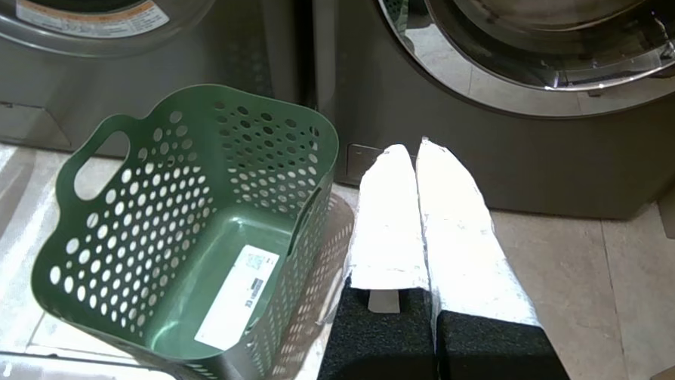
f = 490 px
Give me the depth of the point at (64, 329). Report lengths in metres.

It's about 0.896 metres away.

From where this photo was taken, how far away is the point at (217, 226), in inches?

Depth: 37.9 inches.

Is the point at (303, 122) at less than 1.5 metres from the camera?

yep

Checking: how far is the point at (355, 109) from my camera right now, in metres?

I'd say 0.830 metres.

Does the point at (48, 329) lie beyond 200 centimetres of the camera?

nope

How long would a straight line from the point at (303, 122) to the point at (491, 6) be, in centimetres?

Looks like 31.8 centimetres.

